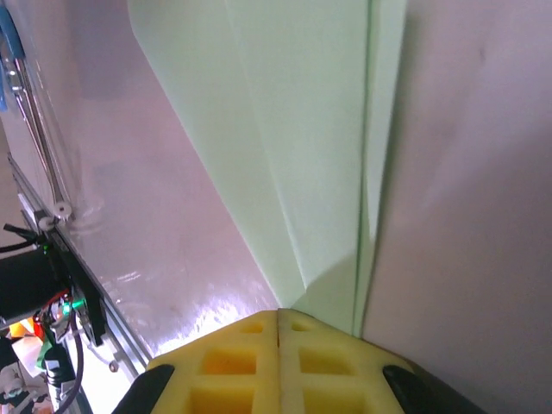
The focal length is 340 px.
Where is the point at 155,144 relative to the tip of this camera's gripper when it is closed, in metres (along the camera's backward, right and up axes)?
(-0.032, -0.045, 0.057)

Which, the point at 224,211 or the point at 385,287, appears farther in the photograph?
the point at 224,211

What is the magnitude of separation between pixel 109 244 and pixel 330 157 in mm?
194

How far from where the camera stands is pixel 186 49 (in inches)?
3.72

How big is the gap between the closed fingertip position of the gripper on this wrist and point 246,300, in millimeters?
17

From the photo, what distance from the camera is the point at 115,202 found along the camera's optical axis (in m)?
0.183

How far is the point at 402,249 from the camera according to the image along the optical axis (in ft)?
0.199

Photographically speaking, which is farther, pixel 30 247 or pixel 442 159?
pixel 30 247

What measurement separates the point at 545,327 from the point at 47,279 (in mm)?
396

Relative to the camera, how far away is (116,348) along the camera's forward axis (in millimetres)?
297

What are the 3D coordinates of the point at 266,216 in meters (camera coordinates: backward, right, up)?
(-0.086, -0.002, -0.002)

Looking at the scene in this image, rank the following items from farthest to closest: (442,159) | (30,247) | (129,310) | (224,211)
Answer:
(30,247)
(129,310)
(224,211)
(442,159)

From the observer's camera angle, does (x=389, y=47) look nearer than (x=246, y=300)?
Yes

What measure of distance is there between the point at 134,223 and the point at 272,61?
0.406ft

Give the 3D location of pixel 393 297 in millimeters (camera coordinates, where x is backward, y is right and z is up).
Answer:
(-65, 23, -18)

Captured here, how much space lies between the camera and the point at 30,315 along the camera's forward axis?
0.339 meters

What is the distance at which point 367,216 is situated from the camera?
64mm

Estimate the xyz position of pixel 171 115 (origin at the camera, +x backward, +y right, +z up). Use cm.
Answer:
(-11.1, -3.4, 3.0)

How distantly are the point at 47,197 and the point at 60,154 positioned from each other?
12.8cm

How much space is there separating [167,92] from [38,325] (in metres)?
0.755

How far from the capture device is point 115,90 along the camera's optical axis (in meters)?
0.142

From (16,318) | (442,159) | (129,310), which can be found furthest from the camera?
(16,318)

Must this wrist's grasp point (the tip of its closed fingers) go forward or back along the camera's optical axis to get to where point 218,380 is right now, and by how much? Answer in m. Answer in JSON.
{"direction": "back", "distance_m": 0.034}

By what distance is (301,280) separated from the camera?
82 mm

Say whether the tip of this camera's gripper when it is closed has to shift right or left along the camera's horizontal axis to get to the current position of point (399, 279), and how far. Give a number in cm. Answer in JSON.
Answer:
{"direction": "right", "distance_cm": 2.2}

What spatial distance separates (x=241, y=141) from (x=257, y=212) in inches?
0.74

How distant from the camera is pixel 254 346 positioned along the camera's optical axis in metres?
0.071
